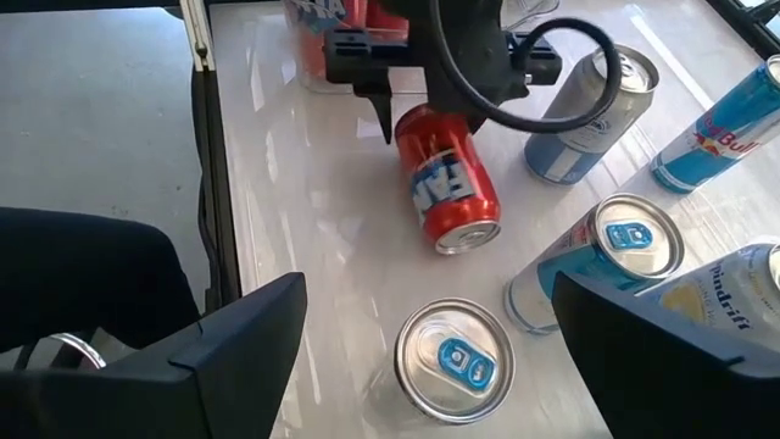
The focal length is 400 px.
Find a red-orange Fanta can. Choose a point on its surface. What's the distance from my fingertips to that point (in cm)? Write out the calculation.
Where the fingertips would meet: pixel (434, 287), depth ≈ 10.9 cm
Red-orange Fanta can: pixel (447, 193), depth ≈ 28.4 cm
Forward = object depth - fingertip depth = 28.4 - 10.9 = 17.5 cm
Right of the fingertips ≈ 2.7 cm
Down from the fingertips ≈ -3.8 cm
Distance = √(forward² + right² + down²) = √(17.5² + 2.7² + (-3.8)²) = 18.1 cm
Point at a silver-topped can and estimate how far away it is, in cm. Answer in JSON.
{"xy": [455, 357], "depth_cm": 16.9}
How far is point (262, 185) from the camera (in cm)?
35.3
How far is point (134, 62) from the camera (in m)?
1.443
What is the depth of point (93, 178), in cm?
120.3
